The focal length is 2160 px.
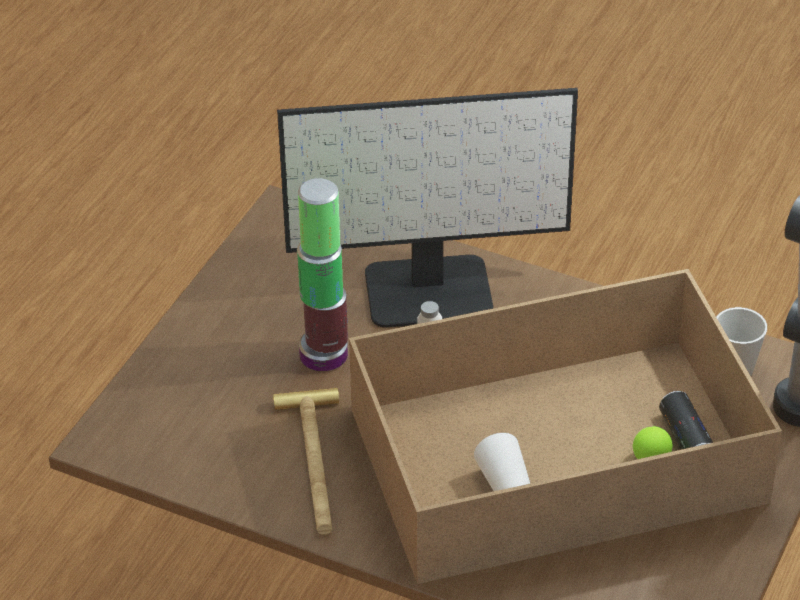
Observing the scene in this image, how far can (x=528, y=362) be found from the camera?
3.715 m

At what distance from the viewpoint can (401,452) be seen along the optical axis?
3.603m

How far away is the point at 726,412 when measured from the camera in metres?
3.615

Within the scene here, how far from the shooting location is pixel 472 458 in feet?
11.781

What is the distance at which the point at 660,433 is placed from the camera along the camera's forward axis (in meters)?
3.541

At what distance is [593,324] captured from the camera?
145.58 inches

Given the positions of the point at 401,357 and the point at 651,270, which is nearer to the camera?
the point at 401,357

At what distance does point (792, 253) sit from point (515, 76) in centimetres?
94.9

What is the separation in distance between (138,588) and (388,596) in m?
0.510

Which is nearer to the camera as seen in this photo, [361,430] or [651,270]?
[361,430]

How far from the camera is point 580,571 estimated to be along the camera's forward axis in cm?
341.3

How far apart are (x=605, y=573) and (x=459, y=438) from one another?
370 millimetres

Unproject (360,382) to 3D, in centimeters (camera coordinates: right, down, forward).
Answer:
(-6.5, 13.6, 354.2)

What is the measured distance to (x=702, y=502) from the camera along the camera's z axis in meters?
3.463

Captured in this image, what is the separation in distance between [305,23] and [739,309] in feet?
7.934

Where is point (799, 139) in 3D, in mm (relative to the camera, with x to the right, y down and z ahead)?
(1009, -405, 5446)
